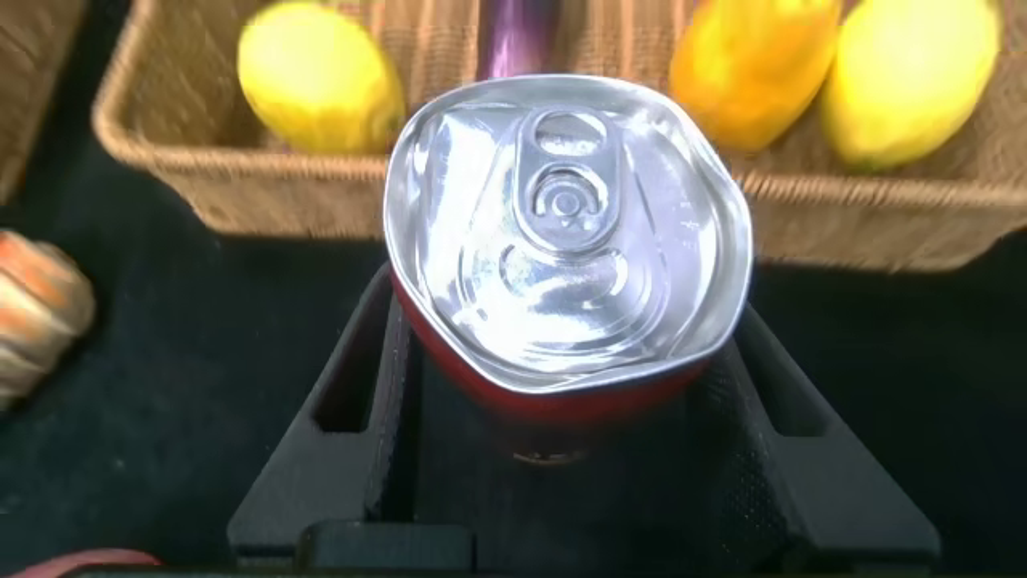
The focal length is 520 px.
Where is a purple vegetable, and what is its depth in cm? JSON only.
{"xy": [507, 50], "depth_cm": 25.9}
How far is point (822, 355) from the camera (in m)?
0.24
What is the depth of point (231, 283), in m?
0.26
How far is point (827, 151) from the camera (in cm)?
25.7
